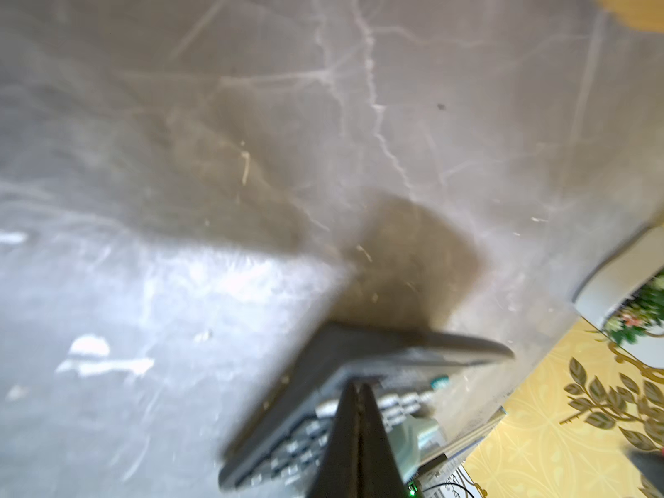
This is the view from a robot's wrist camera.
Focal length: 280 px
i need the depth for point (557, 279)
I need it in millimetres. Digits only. 271
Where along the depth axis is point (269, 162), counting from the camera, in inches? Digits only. 3.3
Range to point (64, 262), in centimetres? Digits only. 7.6
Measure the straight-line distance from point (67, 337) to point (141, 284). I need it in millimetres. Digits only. 24
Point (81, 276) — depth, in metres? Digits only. 0.079
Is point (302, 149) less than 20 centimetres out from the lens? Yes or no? Yes
